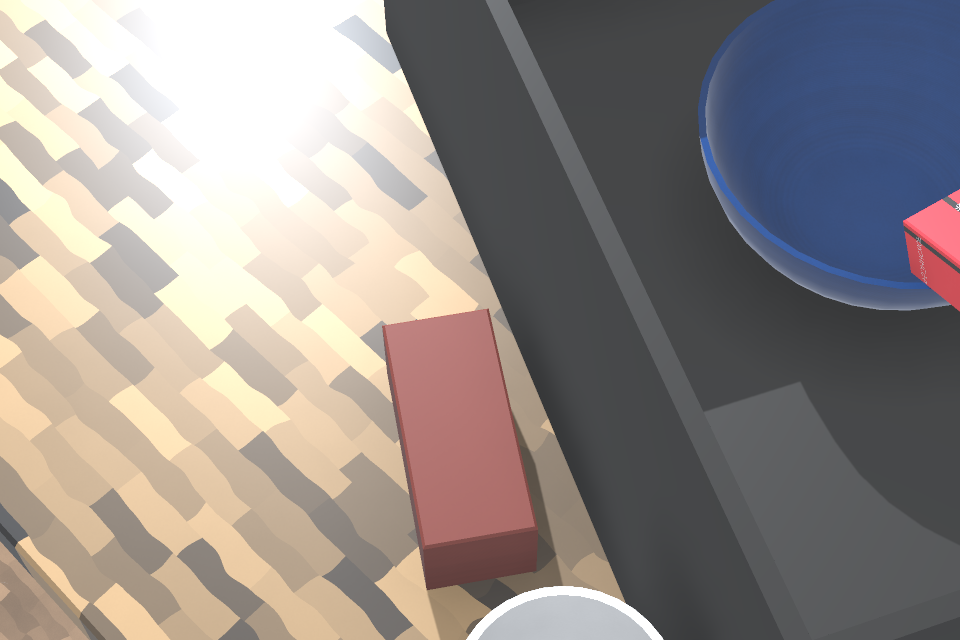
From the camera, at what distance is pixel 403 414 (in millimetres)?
651

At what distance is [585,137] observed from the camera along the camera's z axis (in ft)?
2.514

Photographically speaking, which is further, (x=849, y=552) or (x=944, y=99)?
(x=944, y=99)

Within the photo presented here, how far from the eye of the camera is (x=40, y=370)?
70.8 cm

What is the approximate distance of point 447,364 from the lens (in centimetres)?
66.2

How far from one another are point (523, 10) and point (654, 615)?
322mm

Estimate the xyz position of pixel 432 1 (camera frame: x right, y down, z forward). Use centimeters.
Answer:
(-1.9, -12.6, 67.7)

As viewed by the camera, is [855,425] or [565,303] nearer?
[565,303]

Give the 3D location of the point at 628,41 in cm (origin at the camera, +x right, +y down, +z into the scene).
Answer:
(6.9, -13.0, 79.6)

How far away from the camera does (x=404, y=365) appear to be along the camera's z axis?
66.2 cm

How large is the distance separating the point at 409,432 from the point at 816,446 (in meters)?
0.165

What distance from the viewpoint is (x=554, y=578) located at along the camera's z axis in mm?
657

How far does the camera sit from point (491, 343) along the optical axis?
0.667 metres

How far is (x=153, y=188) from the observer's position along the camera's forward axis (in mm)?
757

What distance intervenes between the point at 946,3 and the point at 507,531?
0.994ft

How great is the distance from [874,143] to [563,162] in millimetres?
256

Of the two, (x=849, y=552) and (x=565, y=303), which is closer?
(x=565, y=303)
